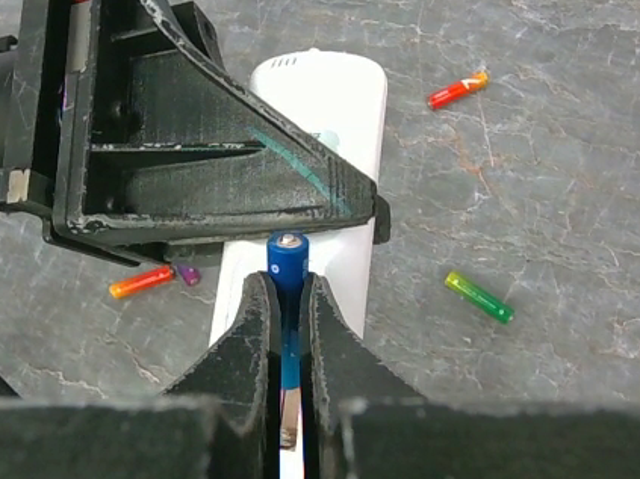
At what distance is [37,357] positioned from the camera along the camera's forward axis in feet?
1.286

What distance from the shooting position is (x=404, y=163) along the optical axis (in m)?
0.403

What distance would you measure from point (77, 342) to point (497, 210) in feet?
0.946

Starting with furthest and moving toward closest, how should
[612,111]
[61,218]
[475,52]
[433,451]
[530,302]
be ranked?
[475,52]
[612,111]
[530,302]
[61,218]
[433,451]

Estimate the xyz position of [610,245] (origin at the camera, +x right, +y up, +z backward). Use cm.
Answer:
(17.5, -0.3, -36.1)

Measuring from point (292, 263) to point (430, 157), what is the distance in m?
0.284

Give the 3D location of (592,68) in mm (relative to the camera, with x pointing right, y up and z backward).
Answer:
(188, 118, -408)

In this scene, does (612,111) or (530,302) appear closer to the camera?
(530,302)

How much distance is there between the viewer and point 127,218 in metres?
0.160

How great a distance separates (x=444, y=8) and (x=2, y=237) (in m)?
0.376

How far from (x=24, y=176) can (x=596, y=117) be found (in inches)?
14.22

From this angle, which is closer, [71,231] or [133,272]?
[71,231]

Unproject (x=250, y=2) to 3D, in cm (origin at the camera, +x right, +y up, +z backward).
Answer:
(-5.8, 19.7, -48.1)

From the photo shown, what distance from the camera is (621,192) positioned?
1.222 ft

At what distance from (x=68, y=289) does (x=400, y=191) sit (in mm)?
238

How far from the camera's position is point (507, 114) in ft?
1.329

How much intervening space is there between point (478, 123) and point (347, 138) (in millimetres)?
257

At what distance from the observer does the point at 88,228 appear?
0.158 metres

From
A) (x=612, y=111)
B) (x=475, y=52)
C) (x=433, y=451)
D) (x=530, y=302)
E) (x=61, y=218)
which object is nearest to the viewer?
(x=433, y=451)

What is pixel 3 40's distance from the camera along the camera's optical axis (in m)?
0.211

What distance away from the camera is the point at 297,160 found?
16.3 centimetres

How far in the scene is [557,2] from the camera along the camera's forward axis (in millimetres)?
434

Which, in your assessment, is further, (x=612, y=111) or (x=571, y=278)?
(x=612, y=111)
